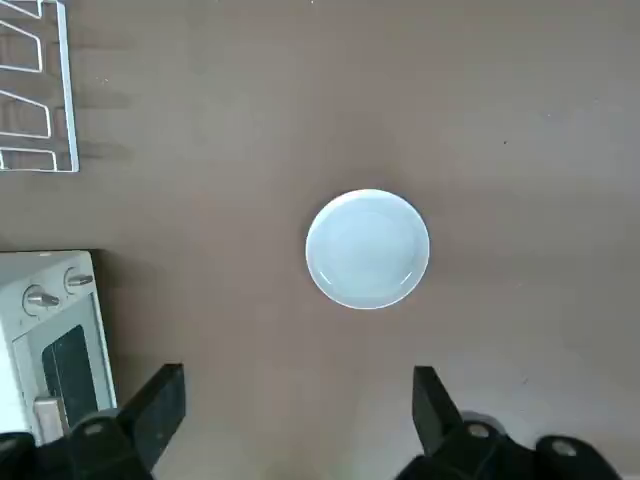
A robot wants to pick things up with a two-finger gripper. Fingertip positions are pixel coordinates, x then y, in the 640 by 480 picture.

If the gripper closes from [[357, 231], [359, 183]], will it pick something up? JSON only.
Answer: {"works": true}

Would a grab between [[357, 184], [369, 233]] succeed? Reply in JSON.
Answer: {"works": true}

